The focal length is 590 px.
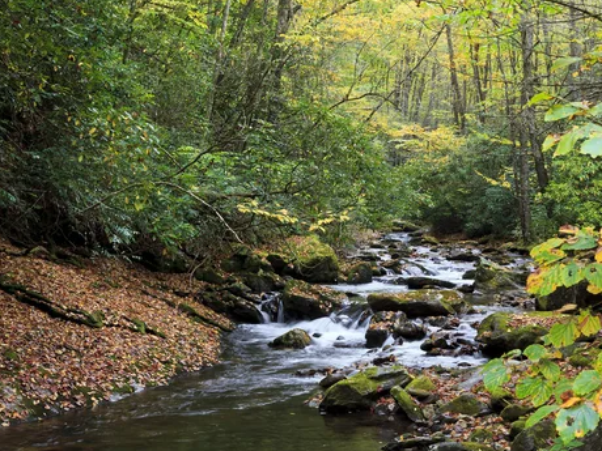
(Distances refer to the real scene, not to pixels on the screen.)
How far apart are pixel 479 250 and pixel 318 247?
8950 mm

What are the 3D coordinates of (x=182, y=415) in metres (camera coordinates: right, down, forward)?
(-1.66, 2.66, 8.31)

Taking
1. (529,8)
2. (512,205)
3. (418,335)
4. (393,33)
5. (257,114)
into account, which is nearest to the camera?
(529,8)

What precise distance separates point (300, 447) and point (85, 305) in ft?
19.1

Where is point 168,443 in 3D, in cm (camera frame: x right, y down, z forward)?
(-159, 262, 712)

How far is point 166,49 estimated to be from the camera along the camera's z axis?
14.3 meters

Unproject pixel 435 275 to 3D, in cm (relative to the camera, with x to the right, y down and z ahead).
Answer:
(442, 164, 1918)

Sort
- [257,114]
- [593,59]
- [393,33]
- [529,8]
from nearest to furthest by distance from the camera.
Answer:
[593,59]
[529,8]
[257,114]
[393,33]

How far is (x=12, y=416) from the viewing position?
7.70 metres

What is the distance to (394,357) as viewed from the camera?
430 inches

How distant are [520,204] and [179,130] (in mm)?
14061

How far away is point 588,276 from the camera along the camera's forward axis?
7.64 feet

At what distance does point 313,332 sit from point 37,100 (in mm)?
8148

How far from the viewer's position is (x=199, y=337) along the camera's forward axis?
12.2 metres

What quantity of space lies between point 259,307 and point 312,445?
300 inches

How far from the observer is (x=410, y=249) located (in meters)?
25.8

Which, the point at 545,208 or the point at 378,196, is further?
the point at 545,208

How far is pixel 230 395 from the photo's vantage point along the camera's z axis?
9.34 m

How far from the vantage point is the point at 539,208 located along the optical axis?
2268 centimetres

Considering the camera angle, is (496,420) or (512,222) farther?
(512,222)

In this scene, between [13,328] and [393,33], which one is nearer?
[13,328]

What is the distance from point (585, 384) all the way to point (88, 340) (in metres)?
9.16

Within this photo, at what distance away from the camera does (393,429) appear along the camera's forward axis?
25.0 feet
